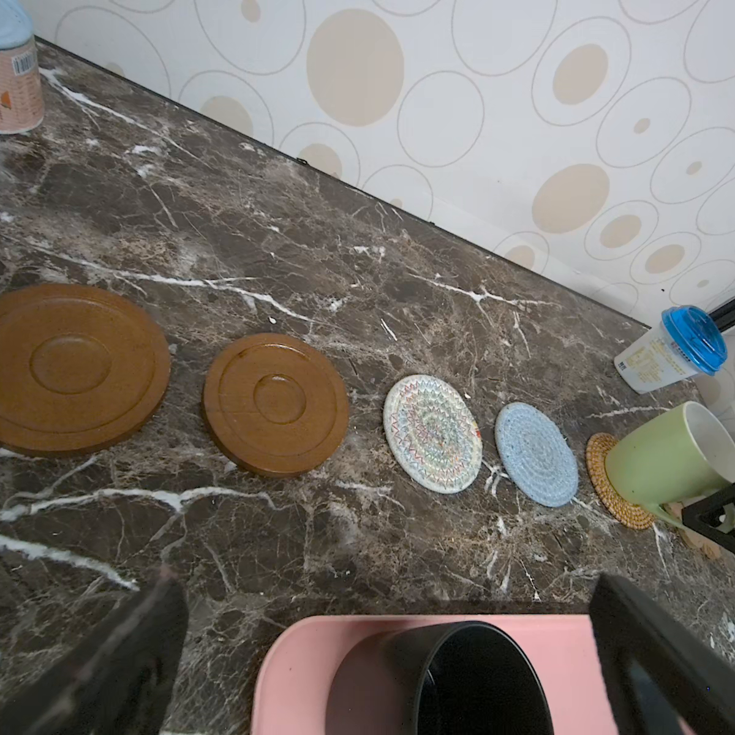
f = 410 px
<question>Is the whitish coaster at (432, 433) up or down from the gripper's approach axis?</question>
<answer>down</answer>
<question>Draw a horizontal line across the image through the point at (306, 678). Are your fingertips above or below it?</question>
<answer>above</answer>
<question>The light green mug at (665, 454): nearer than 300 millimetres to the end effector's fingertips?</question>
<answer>no</answer>
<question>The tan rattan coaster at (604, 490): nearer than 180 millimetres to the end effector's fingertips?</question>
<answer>no</answer>
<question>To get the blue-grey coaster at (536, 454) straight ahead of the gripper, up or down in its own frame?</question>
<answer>down</answer>
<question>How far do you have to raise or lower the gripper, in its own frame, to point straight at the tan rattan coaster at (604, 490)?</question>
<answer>232 millimetres down</answer>
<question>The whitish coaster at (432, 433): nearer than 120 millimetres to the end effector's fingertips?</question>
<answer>no</answer>
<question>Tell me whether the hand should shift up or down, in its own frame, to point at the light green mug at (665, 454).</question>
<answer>down</answer>
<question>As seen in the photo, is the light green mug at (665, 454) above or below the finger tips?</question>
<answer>above</answer>
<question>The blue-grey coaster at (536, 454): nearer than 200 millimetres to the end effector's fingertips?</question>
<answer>no</answer>
